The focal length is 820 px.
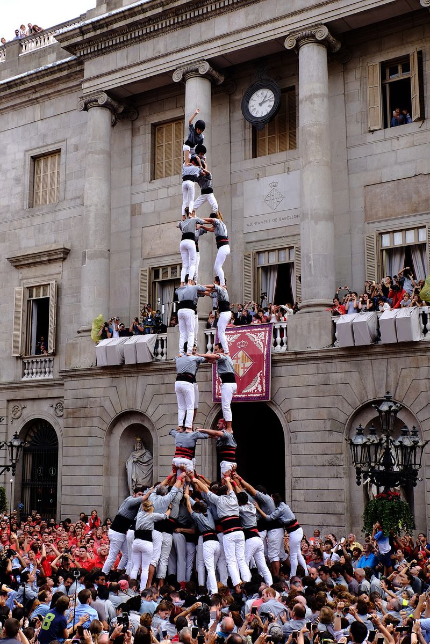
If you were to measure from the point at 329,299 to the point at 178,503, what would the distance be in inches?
414

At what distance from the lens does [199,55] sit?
3031 centimetres

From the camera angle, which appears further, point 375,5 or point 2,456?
point 2,456

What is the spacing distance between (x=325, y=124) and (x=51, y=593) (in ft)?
62.5

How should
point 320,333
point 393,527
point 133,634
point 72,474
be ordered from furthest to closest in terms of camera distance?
1. point 72,474
2. point 320,333
3. point 393,527
4. point 133,634

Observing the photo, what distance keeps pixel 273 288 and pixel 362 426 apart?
22.5 ft

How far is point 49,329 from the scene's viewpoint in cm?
3409

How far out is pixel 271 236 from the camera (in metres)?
29.7

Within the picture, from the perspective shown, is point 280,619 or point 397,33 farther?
point 397,33

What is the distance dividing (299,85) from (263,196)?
13.5 ft

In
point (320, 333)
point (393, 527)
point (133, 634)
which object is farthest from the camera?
point (320, 333)

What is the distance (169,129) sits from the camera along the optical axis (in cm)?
3341

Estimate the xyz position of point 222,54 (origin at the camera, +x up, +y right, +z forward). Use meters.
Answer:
(9.81, 0.29, 29.84)

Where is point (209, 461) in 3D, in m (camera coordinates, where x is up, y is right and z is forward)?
(-4.75, -0.17, 27.73)

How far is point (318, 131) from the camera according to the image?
1075 inches

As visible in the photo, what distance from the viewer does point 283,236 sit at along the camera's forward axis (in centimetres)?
2945

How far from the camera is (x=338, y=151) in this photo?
28.7m

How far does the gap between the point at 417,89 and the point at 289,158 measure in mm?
5054

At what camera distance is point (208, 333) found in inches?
1101

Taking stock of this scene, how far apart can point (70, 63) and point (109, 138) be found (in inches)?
180

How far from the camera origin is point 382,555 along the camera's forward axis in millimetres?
17500

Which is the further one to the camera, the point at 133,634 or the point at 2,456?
the point at 2,456

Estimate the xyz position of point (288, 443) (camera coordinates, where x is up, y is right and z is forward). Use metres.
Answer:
(-3.84, 2.33, 25.69)
